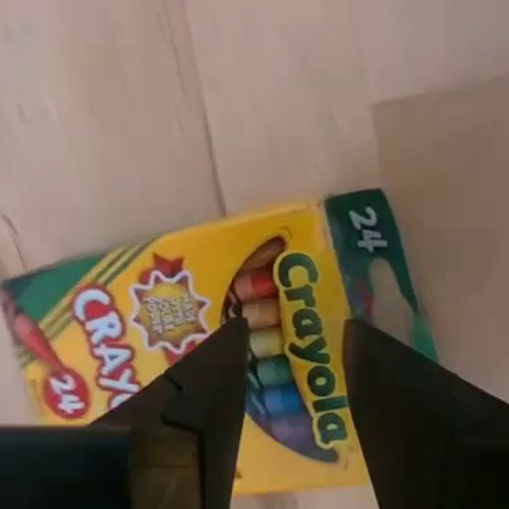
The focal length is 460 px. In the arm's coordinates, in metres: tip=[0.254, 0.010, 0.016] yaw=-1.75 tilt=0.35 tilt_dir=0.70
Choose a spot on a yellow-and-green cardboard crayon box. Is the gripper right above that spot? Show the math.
Yellow-and-green cardboard crayon box: at (142, 359)
Where the gripper would land: (306, 335)
Offset right in the image ≈ -0.043 m
Offset up in the image ≈ -0.010 m
Image right, in the arm's axes = (cos(yaw), sin(yaw)) = (cos(-1.75), sin(-1.75)) = (-0.178, -0.984)
Image up, in the arm's axes = (-sin(yaw), cos(yaw)) = (0.984, -0.178)
Move = offset right × image right + offset up × image up = -0.043 × (-0.178, -0.984) + (-0.010) × (0.984, -0.178) = (-0.002, 0.044) m
New position = tip + move = (0.254, 0.010) + (-0.002, 0.044) = (0.252, 0.054) m
Length of the move = √((-0.002)² + 0.044²) = 0.044 m
Lined up (within 0.02 m)? 0.044 ≥ 0.02, so no
